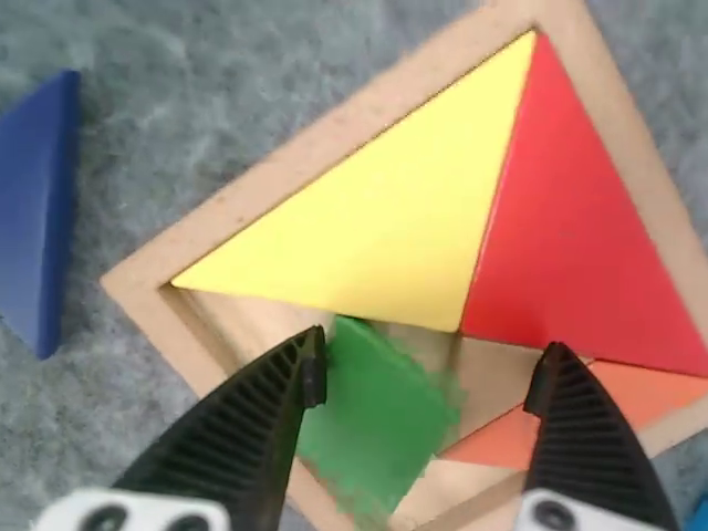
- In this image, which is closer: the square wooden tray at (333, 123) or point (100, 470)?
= square wooden tray at (333, 123)
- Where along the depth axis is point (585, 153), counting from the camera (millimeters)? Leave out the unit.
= 119
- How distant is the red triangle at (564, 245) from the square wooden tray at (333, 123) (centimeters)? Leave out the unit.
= 6.3
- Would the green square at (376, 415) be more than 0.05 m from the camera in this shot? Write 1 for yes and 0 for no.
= 1
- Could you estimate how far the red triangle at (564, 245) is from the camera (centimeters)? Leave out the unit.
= 12.4
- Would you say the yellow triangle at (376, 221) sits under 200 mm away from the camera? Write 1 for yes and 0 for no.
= 1
